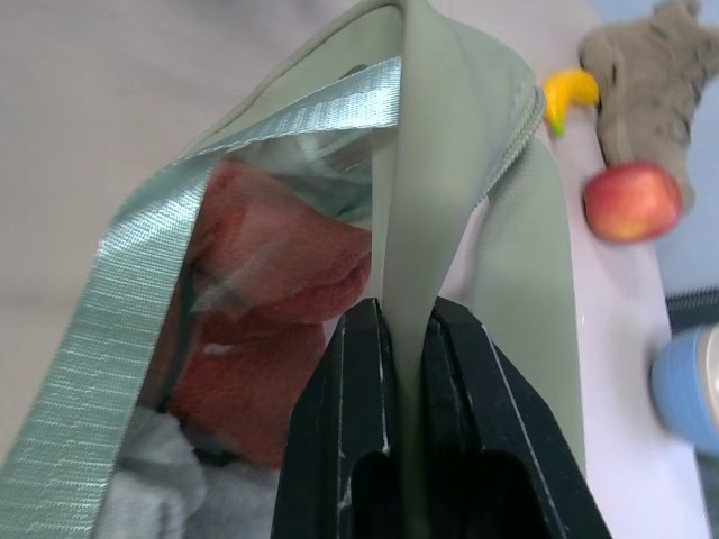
* **farthest of the point at (656, 320) and the point at (444, 390):** the point at (656, 320)
* **spatial distance the point at (392, 352) to the point at (656, 320):** 18.8 in
* **3D distance between the point at (495, 398) and the point at (671, 177):** 16.2 in
* **the point at (392, 352) depth (from camera):** 2.9 in
